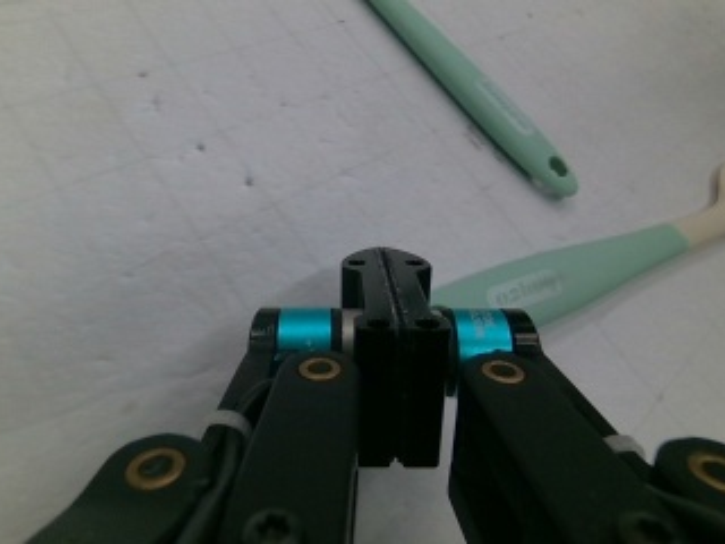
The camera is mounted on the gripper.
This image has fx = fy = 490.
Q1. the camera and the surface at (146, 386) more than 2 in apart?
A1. yes

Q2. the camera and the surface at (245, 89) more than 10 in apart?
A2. no

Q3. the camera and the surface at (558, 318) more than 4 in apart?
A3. yes

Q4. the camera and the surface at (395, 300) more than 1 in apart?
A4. yes

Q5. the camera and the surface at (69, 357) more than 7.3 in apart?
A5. no

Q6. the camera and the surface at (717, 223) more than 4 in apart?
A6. yes

